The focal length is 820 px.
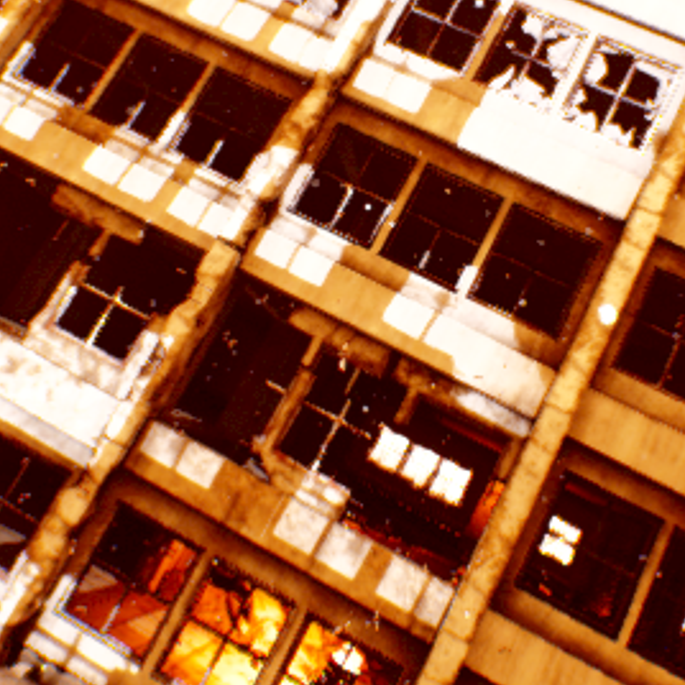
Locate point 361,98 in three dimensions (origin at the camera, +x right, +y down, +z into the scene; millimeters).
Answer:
(315, -3686, 11754)

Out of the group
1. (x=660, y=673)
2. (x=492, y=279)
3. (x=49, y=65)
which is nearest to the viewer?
(x=660, y=673)

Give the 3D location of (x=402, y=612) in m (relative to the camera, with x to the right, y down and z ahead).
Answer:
(0.80, 3.20, 10.58)

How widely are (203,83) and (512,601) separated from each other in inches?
335

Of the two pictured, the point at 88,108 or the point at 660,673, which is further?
the point at 88,108

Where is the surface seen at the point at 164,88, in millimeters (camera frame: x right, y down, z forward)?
(-3715, -5507, 17105)

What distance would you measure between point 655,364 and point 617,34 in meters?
9.13

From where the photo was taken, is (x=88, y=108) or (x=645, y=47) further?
(x=88, y=108)

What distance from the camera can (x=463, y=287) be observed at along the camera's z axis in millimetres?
11230

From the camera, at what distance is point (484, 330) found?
36.4 feet

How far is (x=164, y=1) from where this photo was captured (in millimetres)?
12466

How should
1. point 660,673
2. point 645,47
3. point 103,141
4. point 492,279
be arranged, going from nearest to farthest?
point 660,673 → point 645,47 → point 103,141 → point 492,279

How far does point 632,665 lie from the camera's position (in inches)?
403

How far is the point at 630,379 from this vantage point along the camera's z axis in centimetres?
1073

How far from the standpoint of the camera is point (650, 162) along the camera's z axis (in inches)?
438

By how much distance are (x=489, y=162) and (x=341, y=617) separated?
635 centimetres

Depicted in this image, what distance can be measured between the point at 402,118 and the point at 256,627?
9754mm

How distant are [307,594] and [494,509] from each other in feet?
8.44

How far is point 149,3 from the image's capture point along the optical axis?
41.0ft

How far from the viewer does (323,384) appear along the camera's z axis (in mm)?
21057

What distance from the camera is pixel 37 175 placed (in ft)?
48.9

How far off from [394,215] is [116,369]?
440cm
